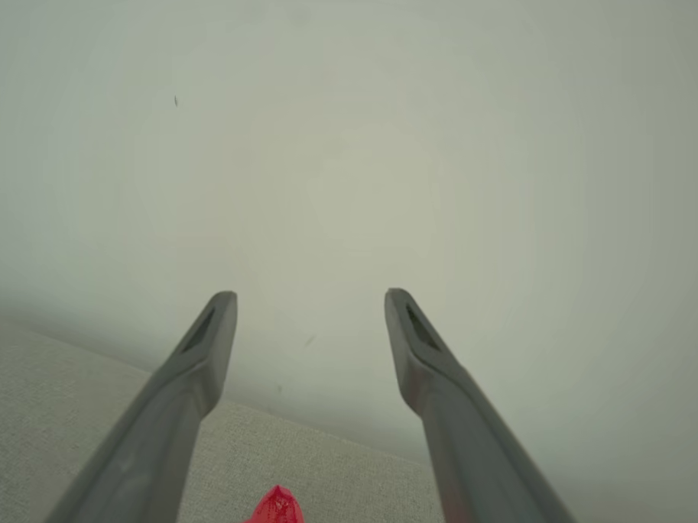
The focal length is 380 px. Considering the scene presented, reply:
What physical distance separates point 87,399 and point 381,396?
12.37 inches

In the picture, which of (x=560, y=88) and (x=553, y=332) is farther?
(x=553, y=332)

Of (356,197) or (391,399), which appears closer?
(356,197)

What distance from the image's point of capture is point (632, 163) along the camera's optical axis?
0.331 meters

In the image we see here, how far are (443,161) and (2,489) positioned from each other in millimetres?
424

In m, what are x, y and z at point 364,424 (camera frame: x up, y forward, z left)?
(-0.212, 0.473, -0.020)

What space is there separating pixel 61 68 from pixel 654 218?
0.625 m

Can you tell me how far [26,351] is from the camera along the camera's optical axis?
34.5 centimetres

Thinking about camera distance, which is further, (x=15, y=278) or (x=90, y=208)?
(x=15, y=278)

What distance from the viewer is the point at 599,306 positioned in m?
0.370

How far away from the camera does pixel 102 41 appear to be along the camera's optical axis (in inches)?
15.42

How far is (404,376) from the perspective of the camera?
9.2 cm

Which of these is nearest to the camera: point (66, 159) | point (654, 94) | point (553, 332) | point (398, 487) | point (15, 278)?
point (398, 487)

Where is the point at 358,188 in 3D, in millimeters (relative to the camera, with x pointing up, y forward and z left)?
(74, 383, -9)

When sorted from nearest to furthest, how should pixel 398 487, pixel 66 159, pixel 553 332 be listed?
pixel 398 487 → pixel 553 332 → pixel 66 159

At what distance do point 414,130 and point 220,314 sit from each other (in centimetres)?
30.8

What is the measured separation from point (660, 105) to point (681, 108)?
0.62 inches

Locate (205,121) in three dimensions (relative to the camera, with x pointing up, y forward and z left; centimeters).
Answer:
(14.8, 39.5, 15.2)

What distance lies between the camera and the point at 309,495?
25.5 cm

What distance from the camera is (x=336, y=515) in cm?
24.4

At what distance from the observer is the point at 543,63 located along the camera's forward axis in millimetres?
323

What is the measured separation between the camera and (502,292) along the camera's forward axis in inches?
15.18

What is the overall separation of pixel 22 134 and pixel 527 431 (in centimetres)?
71.8
